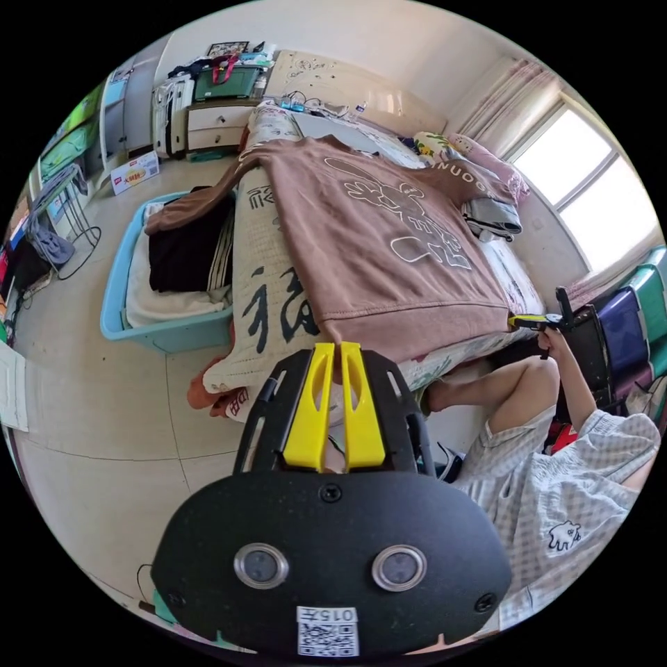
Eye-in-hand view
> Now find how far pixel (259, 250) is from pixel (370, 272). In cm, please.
~14.4 cm.
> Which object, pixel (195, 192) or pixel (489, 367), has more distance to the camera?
Pixel (489, 367).
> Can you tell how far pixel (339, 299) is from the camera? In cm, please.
~19.3 cm.
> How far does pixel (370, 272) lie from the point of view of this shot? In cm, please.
~23.3 cm.
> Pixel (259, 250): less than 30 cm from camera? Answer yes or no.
Yes.
